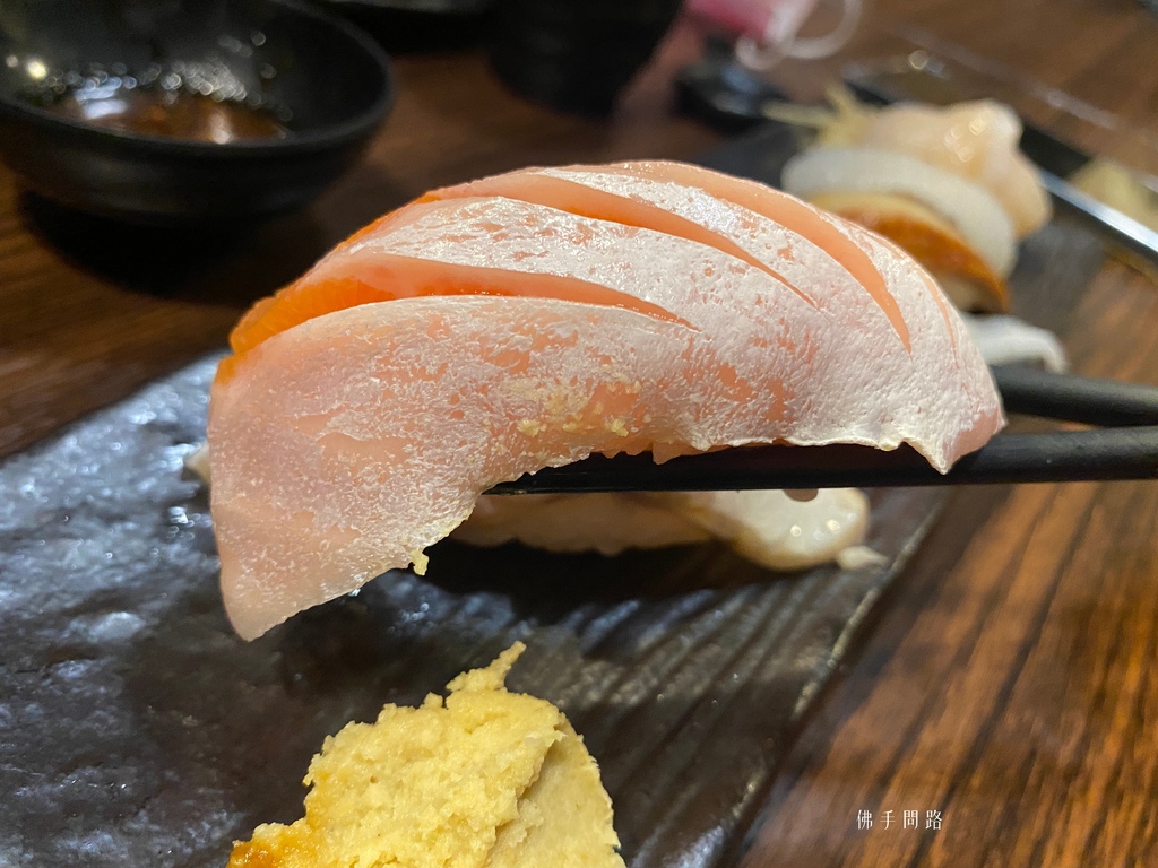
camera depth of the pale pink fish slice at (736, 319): 9.4 centimeters
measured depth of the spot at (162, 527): 10.3 centimeters
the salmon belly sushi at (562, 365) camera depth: 9.0 centimeters
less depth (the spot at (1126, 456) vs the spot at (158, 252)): the spot at (1126, 456)
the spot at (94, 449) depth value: 10.6 centimeters
